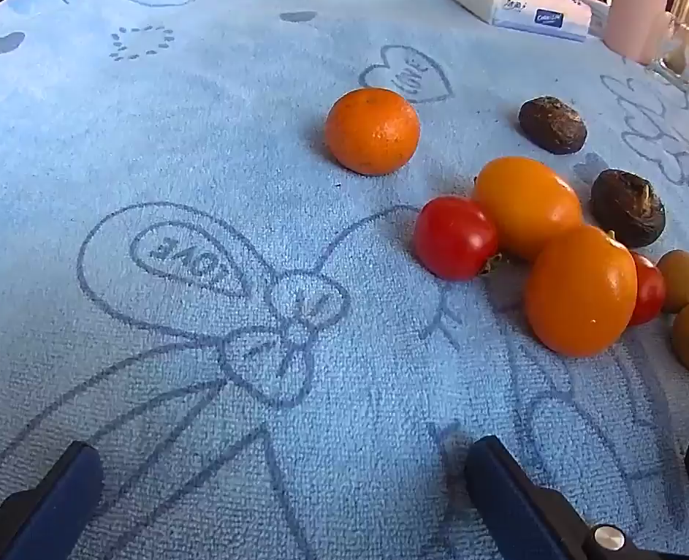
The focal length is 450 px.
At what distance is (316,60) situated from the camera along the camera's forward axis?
0.261 meters

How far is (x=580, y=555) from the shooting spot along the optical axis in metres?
0.062

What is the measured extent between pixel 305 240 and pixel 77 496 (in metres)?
0.111

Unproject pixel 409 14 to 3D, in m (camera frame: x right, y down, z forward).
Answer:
(0.063, -0.229, 0.338)

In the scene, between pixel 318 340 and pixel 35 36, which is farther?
pixel 35 36

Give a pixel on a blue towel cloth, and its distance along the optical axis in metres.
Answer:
(140, 163), 0.184 metres

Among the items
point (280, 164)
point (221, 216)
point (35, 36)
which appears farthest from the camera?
point (35, 36)

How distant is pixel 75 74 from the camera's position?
22.1cm

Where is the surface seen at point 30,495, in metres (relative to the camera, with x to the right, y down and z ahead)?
(-0.063, 0.044, 0.068)

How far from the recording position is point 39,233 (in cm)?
14.7

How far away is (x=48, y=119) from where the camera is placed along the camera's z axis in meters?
0.190

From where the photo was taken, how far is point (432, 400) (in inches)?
4.72

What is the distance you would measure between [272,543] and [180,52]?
11.39 inches

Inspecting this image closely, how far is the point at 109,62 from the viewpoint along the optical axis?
0.244 metres

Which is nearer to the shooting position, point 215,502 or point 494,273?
point 215,502

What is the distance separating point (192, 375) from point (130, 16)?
1.058 feet

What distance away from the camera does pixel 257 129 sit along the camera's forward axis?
20.4 cm

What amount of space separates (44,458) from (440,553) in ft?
0.345
